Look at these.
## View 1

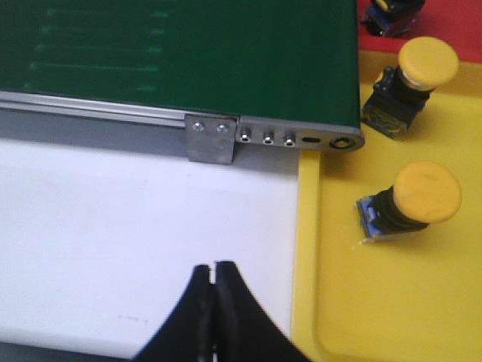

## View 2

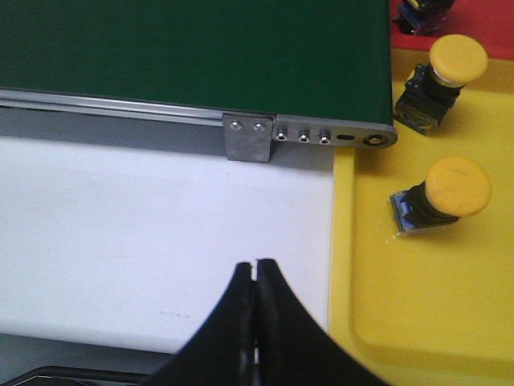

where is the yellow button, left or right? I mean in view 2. Right.
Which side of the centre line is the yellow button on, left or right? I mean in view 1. Right.
